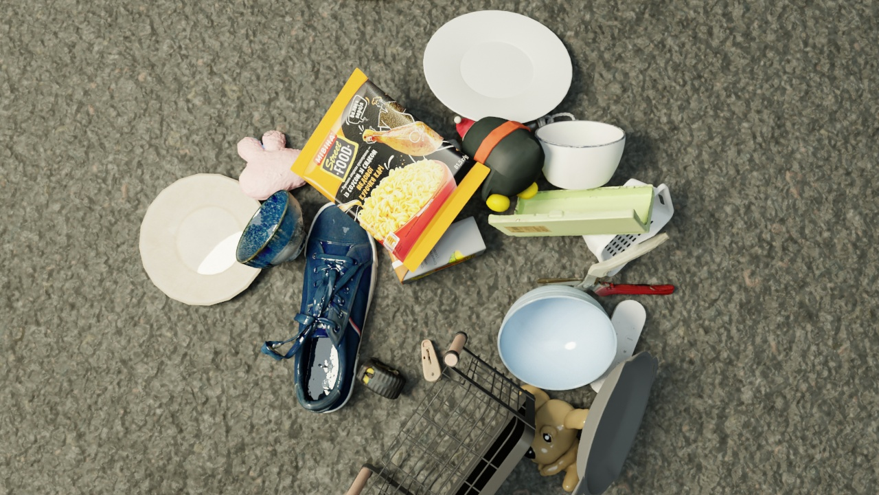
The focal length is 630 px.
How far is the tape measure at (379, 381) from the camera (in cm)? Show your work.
Edges: (361, 367), (402, 389)
Physical span ≈ 6.4 cm
Apparent span = √((402 - 361)² + (389 - 367)²) = 47 px
Distance = focal length · physical span / apparent span = 630 · 6.4 / 47 = 85.8 cm
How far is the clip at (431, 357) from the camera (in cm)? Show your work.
Edges: (426, 339), (434, 382)
Physical span ≈ 6.1 cm
Apparent span = √((434 - 426)² + (382 - 339)²) = 44 px
Distance = focal length · physical span / apparent span = 630 · 6.1 / 44 = 87.3 cm
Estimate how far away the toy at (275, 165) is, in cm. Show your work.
Edges: (267, 131), (266, 199)
Physical span ≈ 9.6 cm
Apparent span = √((267 - 266)² + (199 - 131)²) = 68 px
Distance = focal length · physical span / apparent span = 630 · 9.6 / 68 = 88.9 cm
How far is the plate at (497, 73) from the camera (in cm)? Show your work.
Edges: (422, 66), (572, 66)
Physical span ≈ 21.2 cm
Apparent span = 572 - 422 = 150 px
Distance = focal length · physical span / apparent span = 630 · 21.2 / 150 = 89.0 cm
